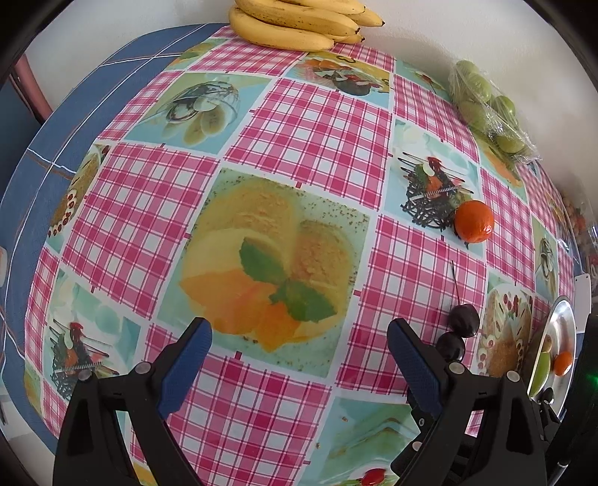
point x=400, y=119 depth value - 191 mm
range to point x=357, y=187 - 164 mm
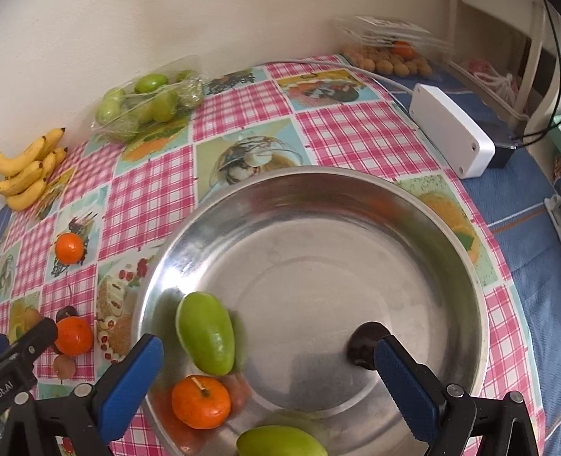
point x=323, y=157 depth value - 243 mm
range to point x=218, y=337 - 140 mm
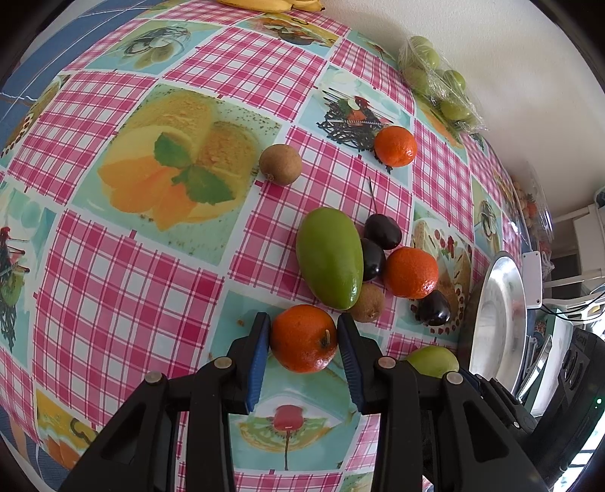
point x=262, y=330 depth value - 101 mm
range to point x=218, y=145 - 134 mm
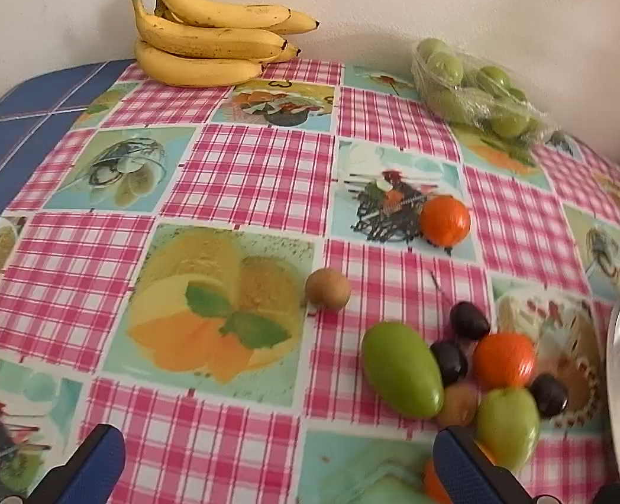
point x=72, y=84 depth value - 422 mm
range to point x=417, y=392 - 165 mm
